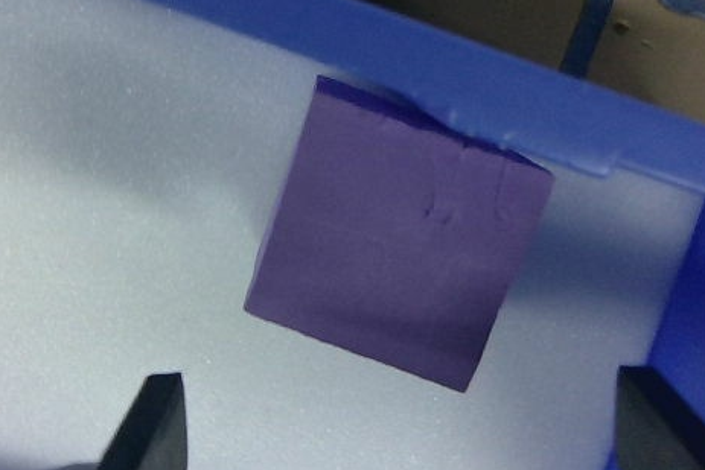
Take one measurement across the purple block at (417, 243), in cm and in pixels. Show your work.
Real span ≈ 5.8 cm
Endpoints: (283, 193), (512, 279)
Apparent span = √((512 − 283)² + (279 − 193)²) = 245 px
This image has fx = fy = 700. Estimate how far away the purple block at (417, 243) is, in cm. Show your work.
Distance from the camera = focal length × real span ÷ apparent span = 700 × 5.8 ÷ 245 = 16.6 cm
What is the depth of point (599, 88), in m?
0.117
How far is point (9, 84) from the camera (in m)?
0.215
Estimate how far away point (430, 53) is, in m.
0.115
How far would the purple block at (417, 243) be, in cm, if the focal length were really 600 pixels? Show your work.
Distance from the camera = focal length × real span ÷ apparent span = 600 × 5.8 ÷ 245 = 14.2 cm
